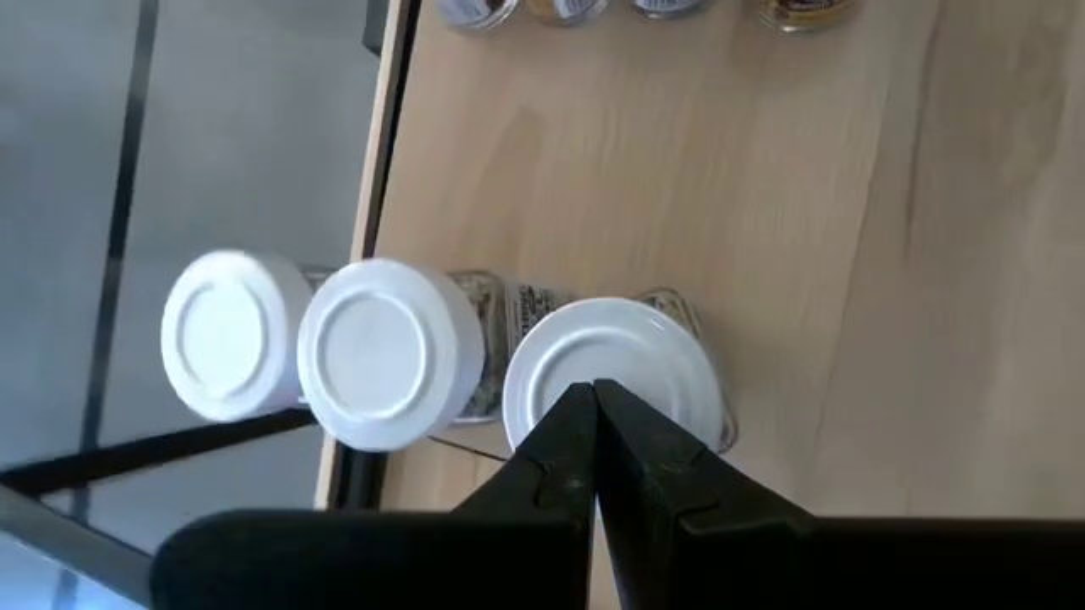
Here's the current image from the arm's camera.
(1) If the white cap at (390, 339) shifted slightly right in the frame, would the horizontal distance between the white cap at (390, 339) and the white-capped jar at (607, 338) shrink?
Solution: Yes
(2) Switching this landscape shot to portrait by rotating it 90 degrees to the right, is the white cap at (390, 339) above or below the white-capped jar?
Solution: Above
